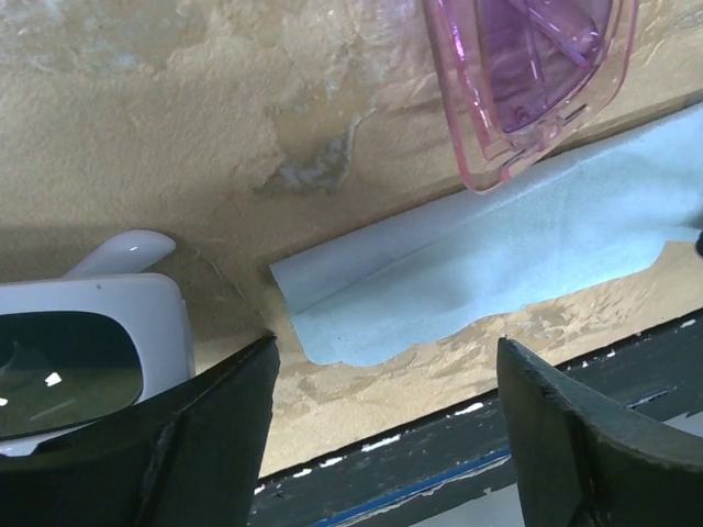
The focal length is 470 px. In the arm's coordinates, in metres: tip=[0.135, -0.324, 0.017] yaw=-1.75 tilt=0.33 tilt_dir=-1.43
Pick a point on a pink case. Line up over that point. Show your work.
Pink case: at (532, 55)
Where the gripper would land: (377, 322)
Error right in the picture ~ 0.038 m
Error up in the picture ~ 0.082 m
Picture right, in the arm's axes = (cos(yaw), sin(yaw)) = (cos(-1.75), sin(-1.75)) = (-0.178, -0.984)
Picture up, in the arm's axes = (-sin(yaw), cos(yaw)) = (0.984, -0.178)
Move = error right * picture right + error up * picture up = 0.038 * (-0.178, -0.984) + 0.082 * (0.984, -0.178) = (0.074, -0.052) m
Target = tip + move = (0.135, -0.324) + (0.074, -0.052) = (0.209, -0.376) m
Length of the move = sqrt(0.074**2 + (-0.052)**2) = 0.090 m
Already lined up (within 0.02 m)? 0.090 >= 0.02, so no
